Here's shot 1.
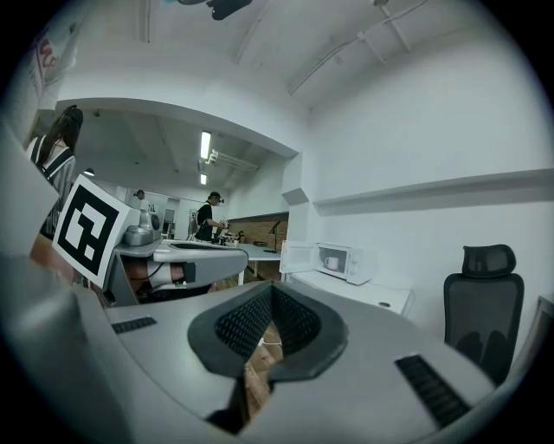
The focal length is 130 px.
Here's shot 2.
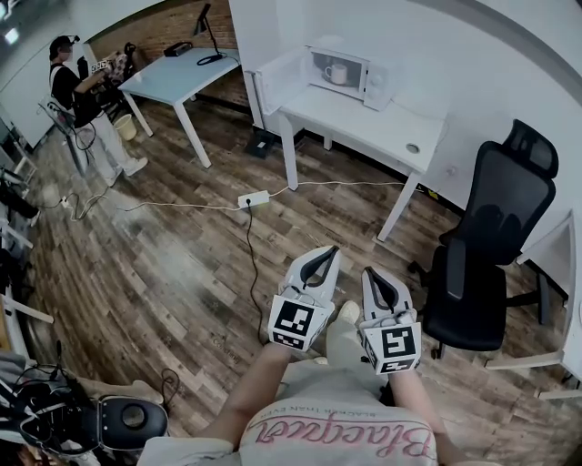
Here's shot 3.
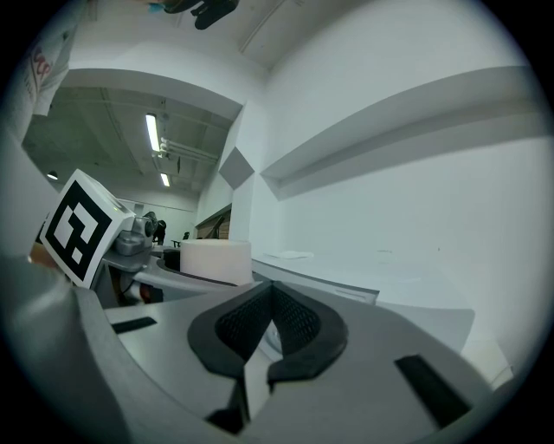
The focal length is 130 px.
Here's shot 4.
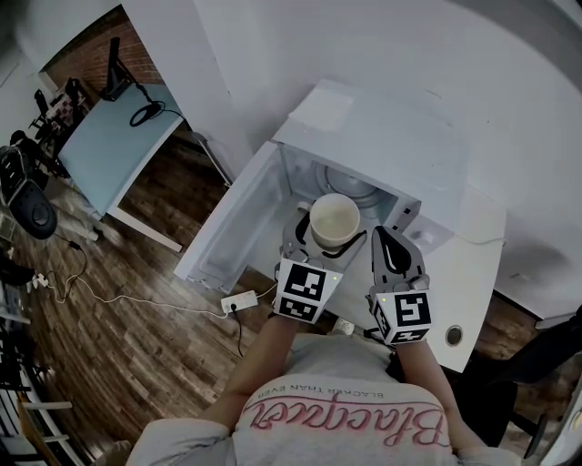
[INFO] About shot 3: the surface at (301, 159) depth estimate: 64 cm
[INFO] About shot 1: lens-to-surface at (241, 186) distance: 490 cm
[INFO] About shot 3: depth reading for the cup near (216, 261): 10 cm
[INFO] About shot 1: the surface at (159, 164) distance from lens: 435 cm
